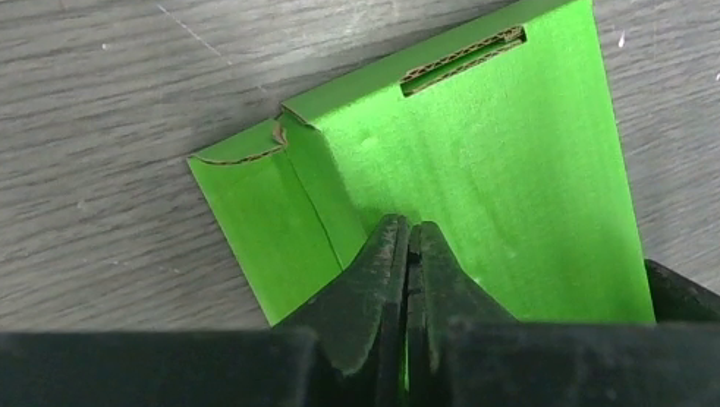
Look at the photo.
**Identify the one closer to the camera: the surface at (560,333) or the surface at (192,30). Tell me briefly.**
The surface at (560,333) is nearer.

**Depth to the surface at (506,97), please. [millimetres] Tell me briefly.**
Looks like 150 mm.

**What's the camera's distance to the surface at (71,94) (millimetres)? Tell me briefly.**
Somewhere near 140 mm.

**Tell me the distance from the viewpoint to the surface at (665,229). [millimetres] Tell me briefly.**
The surface at (665,229) sits about 223 mm away.

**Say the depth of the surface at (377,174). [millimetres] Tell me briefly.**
143 mm or so.

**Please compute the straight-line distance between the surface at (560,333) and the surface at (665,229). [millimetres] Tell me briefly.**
Around 215 mm.

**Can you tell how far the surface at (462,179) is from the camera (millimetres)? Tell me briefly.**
152 mm.

